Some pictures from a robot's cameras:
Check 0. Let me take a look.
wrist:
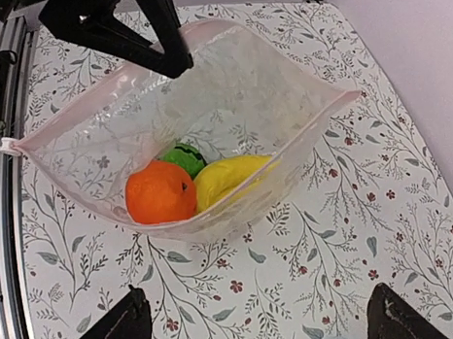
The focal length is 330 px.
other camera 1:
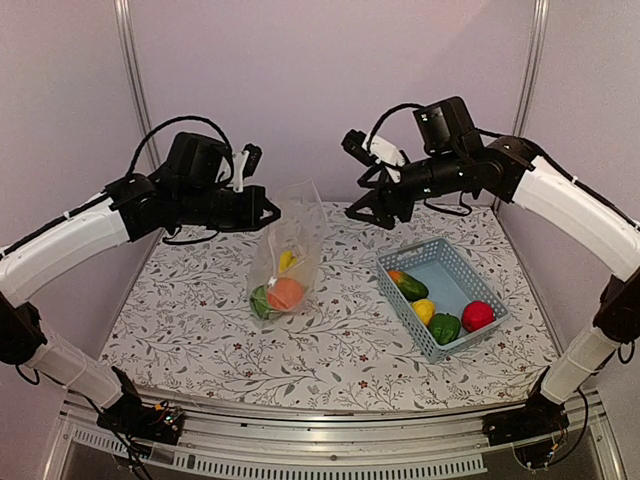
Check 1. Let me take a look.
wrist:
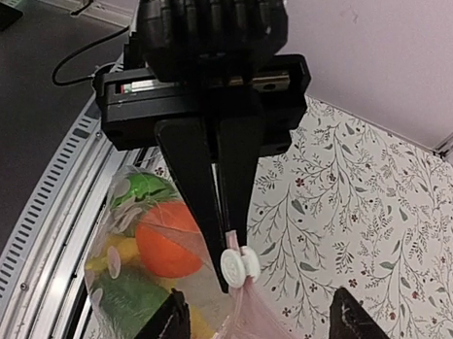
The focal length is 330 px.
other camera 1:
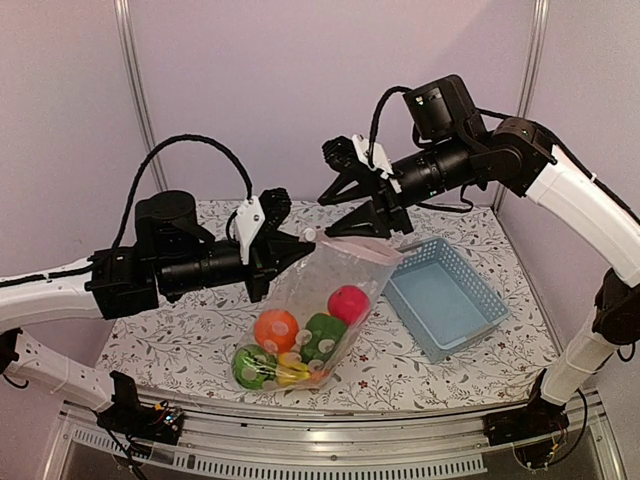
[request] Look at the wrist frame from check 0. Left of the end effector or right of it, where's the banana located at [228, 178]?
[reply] Should be left.
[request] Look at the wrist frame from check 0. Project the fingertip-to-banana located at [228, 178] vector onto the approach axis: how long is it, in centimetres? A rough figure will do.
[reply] Approximately 26 centimetres.
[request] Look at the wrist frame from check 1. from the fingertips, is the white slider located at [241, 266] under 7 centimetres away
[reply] yes
